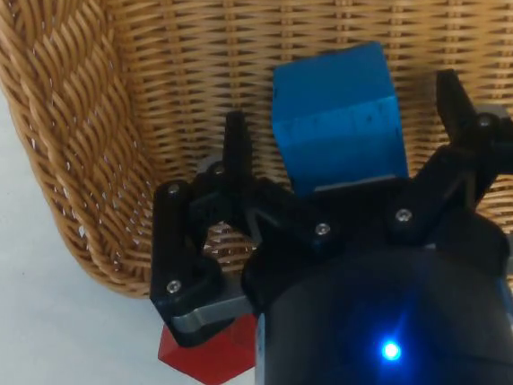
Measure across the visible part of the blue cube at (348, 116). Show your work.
Real span ≈ 5.0 cm
Opposite edges: (272, 130), (399, 108)
Apparent span = √((399 − 272)² + (130 − 108)²) = 129 px
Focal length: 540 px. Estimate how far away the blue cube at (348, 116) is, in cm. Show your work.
Depth = focal length × real span / apparent span = 540 × 5.0 / 129 = 20.9 cm
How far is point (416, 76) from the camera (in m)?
0.26
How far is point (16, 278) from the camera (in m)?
0.38
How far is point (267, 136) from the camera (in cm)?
28.1
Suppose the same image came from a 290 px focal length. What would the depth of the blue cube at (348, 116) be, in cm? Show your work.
Depth = focal length × real span / apparent span = 290 × 5.0 / 129 = 11.2 cm
